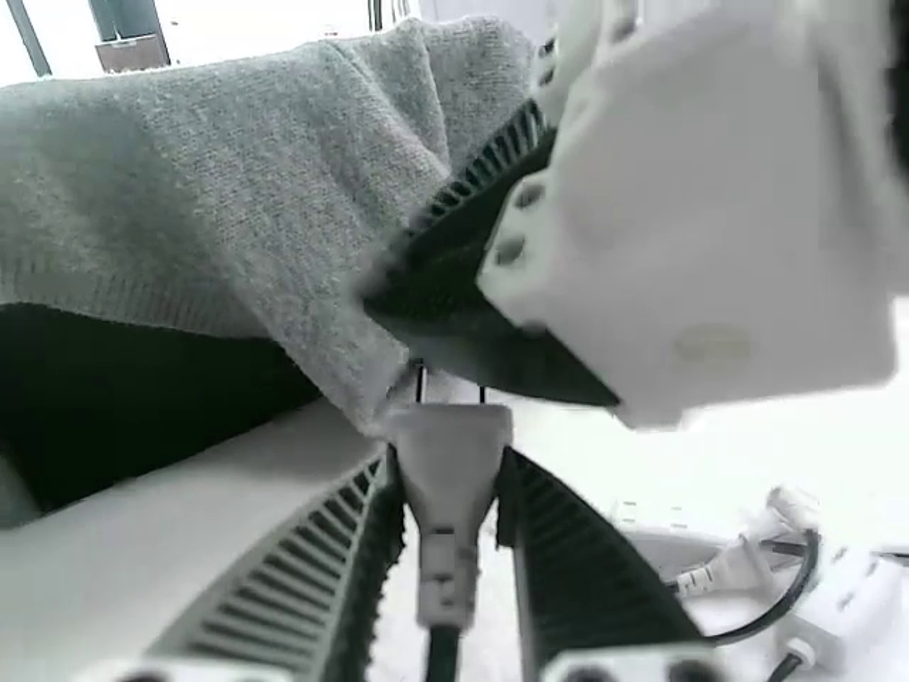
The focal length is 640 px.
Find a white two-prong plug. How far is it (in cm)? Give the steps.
Pixel: (449, 434)
Edges: (451, 405), (451, 627)
Span in pixels = 627 − 405 = 222 px
True span ≈ 4.3 cm
Depth = focal length × true span ÷ span in pixels = 640 × 4.3 ÷ 222 = 12.4 cm
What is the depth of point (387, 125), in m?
0.358
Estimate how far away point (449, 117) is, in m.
0.387
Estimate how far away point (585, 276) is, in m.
0.096
